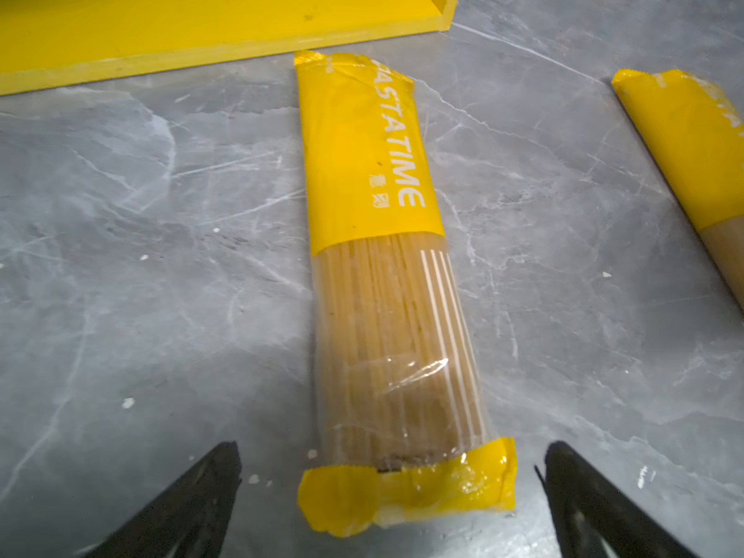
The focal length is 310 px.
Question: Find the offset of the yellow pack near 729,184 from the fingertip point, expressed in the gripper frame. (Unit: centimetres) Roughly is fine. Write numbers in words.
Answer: Twenty-five centimetres to the right; five centimetres up; seventeen centimetres forward.

